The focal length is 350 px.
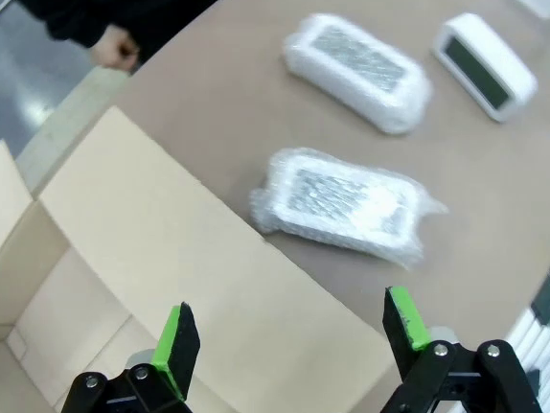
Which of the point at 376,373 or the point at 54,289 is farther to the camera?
the point at 54,289

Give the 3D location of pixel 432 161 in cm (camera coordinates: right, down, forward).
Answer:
(21.8, -6.2, 44.5)

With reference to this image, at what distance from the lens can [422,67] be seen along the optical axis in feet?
1.591

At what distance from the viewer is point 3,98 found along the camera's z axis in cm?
127.5

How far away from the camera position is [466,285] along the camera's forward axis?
1.334 ft

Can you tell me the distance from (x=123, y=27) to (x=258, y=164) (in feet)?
1.204

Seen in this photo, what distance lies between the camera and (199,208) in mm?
290

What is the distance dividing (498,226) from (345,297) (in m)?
0.255

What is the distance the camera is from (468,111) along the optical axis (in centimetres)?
47.3

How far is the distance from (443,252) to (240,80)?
355 millimetres

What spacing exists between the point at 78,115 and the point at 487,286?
1427 mm

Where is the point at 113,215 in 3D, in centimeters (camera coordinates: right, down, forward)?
(-14.3, 0.8, 28.5)

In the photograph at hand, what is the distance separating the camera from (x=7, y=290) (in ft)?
1.158

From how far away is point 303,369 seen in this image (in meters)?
0.263

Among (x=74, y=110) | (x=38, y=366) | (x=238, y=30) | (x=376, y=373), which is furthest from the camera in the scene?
(x=74, y=110)

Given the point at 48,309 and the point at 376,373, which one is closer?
the point at 376,373

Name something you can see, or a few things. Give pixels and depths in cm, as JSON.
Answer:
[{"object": "bare white unwrapped clock", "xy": [485, 64], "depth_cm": 36.2}, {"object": "open brown cardboard box", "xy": [107, 260], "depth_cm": 27.8}]

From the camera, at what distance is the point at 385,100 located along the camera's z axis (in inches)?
14.71
